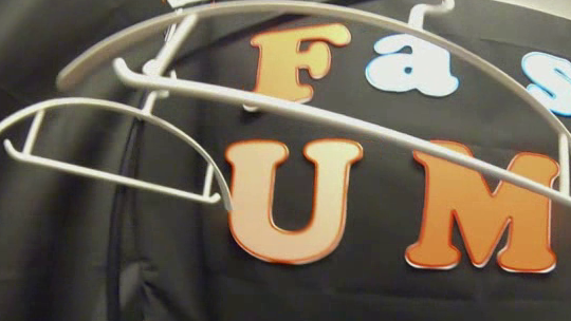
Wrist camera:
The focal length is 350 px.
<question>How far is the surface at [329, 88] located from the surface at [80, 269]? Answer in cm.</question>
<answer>The distance is about 75.9 cm.</answer>
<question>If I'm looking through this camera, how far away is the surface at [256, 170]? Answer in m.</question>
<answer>I'd estimate 0.813 m.</answer>
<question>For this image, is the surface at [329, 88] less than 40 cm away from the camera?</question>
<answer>Nope.</answer>
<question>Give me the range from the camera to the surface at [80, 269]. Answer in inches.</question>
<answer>I'd estimate 25.5 in.</answer>
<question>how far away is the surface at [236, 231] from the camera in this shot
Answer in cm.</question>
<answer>Its depth is about 79.3 cm.</answer>
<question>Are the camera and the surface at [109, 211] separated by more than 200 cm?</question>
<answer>Nope.</answer>
